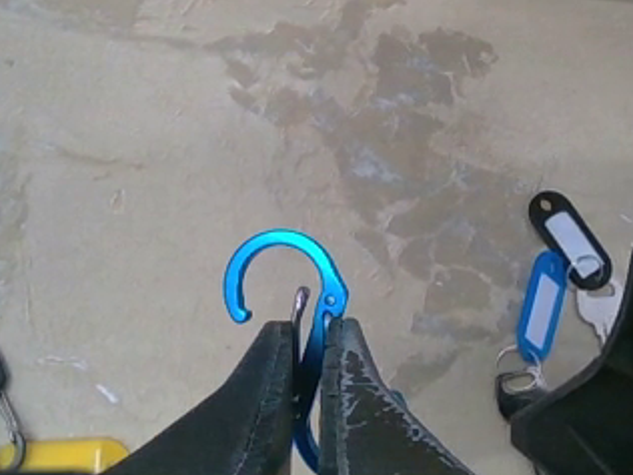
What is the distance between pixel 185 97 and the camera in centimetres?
32.7

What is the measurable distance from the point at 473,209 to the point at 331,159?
0.215ft

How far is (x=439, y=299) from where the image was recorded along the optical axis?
321 millimetres

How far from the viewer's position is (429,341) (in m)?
0.315

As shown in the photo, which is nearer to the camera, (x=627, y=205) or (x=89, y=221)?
(x=89, y=221)

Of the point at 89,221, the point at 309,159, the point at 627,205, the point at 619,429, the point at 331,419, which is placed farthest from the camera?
the point at 627,205

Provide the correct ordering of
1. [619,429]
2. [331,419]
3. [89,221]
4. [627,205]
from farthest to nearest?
[627,205], [89,221], [619,429], [331,419]

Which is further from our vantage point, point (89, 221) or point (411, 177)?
point (411, 177)

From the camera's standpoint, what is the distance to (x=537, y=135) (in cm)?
35.4

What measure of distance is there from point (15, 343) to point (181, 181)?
8.6cm

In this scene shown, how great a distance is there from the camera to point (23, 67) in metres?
0.318

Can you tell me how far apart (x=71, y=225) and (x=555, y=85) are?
227 mm

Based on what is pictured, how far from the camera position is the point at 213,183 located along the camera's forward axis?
318 mm

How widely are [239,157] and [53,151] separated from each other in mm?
73

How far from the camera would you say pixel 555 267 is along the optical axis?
1.088ft

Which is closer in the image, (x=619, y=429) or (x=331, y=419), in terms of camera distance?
(x=331, y=419)

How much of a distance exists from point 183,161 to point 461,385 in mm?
144

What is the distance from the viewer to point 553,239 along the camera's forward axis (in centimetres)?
33.6

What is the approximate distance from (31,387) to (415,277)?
0.498ft

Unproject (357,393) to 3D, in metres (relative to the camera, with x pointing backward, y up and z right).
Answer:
(-0.103, -0.020, 0.005)

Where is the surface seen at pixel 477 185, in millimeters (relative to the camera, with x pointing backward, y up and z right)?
(-340, 23, 71)

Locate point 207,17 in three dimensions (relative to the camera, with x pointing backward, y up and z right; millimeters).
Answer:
(-340, 96, -48)

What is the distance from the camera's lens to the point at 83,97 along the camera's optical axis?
31.8 cm
